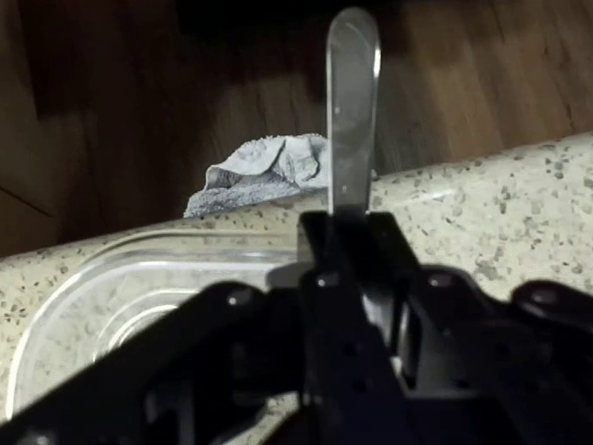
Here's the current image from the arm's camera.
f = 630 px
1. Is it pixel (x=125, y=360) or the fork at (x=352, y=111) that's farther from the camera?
The fork at (x=352, y=111) is farther.
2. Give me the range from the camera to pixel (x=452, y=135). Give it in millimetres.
1159 millimetres or so.
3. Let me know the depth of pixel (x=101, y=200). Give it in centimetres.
Approximately 105.7 centimetres.
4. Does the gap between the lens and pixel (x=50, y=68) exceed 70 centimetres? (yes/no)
yes
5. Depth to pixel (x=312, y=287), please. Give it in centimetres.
12.7 centimetres or so.
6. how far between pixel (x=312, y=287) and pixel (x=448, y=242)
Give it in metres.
~0.138 metres
